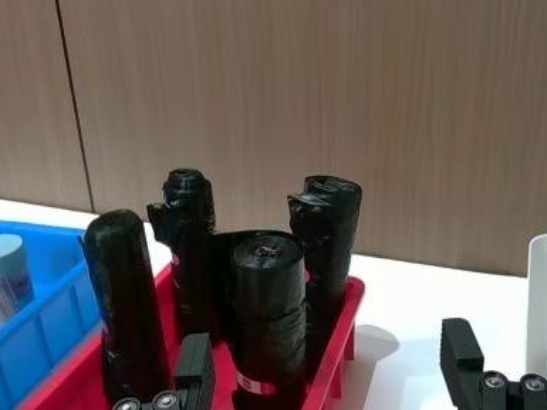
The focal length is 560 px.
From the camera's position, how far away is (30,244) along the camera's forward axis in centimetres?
59.5

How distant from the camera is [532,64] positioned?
0.502 meters

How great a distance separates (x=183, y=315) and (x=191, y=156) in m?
0.251

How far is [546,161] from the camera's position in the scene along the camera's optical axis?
0.534 m

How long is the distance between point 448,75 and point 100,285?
0.373 m

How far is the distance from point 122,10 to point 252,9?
163 millimetres

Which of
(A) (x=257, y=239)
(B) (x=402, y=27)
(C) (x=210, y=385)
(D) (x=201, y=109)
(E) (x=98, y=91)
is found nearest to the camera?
(C) (x=210, y=385)

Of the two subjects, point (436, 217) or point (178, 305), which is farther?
point (436, 217)

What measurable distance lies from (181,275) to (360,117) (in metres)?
0.253

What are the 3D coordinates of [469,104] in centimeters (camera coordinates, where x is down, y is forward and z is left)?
(-10.0, 54.0, -19.5)

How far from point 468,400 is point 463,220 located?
485mm

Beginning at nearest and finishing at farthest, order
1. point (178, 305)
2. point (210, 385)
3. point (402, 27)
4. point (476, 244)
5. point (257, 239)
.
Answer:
point (210, 385), point (257, 239), point (178, 305), point (402, 27), point (476, 244)

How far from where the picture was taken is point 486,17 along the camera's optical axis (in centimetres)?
50.1

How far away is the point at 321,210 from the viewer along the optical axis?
1.379 feet

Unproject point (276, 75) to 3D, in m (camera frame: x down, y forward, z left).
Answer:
(-0.142, 0.607, -0.003)

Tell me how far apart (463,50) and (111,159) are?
18.03 inches

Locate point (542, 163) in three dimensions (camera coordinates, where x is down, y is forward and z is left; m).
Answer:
(-0.041, 0.536, -0.267)

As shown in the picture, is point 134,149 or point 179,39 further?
point 134,149

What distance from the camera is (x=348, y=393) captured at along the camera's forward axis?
18.02 inches

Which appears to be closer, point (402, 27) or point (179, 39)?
point (402, 27)

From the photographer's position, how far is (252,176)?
671mm

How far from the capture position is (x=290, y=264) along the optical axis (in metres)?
0.328

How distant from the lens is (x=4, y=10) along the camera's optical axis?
705 mm
